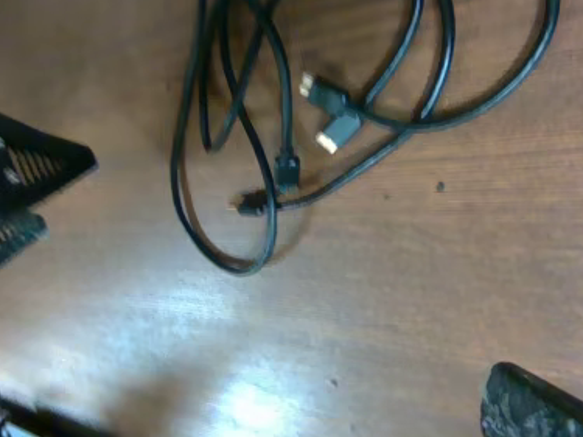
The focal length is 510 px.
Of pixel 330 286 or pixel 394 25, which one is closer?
pixel 394 25

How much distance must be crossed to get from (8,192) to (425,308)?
0.744 ft

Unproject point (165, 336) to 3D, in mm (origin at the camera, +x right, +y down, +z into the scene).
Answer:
(-104, 97, 412)

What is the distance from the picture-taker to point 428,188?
273mm

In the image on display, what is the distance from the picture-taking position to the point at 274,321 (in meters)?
0.346

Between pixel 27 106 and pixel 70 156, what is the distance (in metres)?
0.242

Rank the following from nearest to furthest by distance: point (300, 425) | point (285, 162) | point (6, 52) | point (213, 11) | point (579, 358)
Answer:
point (579, 358) < point (285, 162) < point (213, 11) < point (300, 425) < point (6, 52)

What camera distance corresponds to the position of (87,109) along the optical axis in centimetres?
41.8

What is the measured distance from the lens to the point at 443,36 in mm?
252

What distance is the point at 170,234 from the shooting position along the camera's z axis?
0.387 metres

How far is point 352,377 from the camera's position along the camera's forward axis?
32.1 centimetres

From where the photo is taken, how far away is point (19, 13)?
45.2 centimetres

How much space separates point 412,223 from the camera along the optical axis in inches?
11.07

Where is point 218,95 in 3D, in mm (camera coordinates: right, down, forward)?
(-50, -84, 338)

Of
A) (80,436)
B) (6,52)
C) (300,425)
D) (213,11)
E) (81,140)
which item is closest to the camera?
(213,11)

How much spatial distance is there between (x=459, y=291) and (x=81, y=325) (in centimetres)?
36.4

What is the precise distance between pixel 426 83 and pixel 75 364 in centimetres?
43.1

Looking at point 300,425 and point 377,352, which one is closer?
point 377,352

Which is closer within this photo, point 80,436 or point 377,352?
point 377,352

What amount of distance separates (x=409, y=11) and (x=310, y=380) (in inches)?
9.11

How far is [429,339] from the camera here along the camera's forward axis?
0.945ft

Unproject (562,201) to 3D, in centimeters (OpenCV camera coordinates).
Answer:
(12.3, -0.8, 24.1)

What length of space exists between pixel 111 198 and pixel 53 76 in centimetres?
12.9
